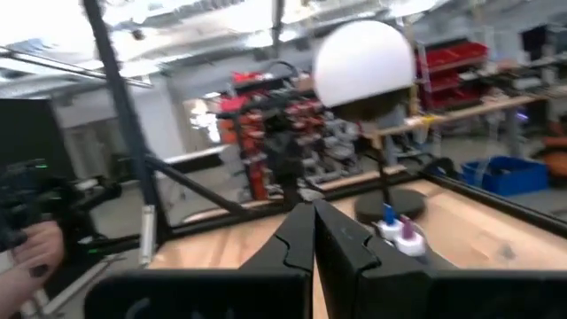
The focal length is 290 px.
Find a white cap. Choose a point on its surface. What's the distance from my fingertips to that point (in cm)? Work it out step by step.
Where the fingertips would meet: at (312, 209), depth ≈ 10.9 cm
White cap: at (365, 61), depth ≈ 50.8 cm
Forward = object depth - fingertip depth = 50.8 - 10.9 = 39.9 cm
Right of the fingertips ≈ 13.3 cm
Down from the fingertips ≈ -19.4 cm
Total distance = √(forward² + right² + down²) = √(39.9² + 13.3² + (-19.4)²) = 46.3 cm
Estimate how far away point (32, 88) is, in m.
4.10
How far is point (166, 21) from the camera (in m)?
3.75
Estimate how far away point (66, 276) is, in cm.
234.7
